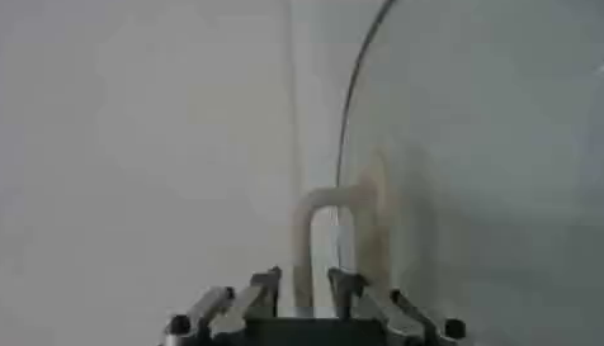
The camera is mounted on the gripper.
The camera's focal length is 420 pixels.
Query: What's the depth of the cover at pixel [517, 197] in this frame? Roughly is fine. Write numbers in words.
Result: Sixteen centimetres.
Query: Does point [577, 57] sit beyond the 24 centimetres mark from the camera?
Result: No.
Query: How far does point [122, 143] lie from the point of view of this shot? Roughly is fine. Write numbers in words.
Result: Fifty centimetres.
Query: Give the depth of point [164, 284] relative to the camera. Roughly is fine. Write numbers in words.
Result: Fifty-one centimetres.
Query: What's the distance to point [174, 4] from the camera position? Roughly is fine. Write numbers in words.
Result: Fifty-one centimetres.
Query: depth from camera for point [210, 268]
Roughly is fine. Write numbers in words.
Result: Fifty-two centimetres.
